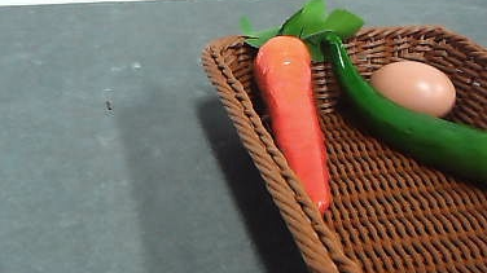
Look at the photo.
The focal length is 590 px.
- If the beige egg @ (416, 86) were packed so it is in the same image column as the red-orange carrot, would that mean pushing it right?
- no
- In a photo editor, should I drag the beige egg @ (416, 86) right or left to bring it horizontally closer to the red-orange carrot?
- left
